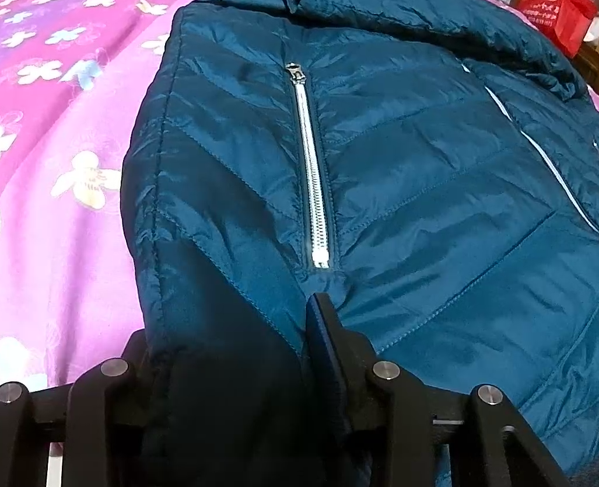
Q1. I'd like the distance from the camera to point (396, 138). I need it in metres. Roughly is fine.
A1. 0.18

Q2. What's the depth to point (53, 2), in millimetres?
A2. 297

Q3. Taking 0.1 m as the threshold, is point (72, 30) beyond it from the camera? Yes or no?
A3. yes

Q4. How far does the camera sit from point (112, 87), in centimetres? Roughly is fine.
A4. 20

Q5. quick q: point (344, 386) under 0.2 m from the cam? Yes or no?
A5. yes

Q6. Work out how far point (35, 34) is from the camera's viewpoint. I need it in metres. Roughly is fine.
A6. 0.24

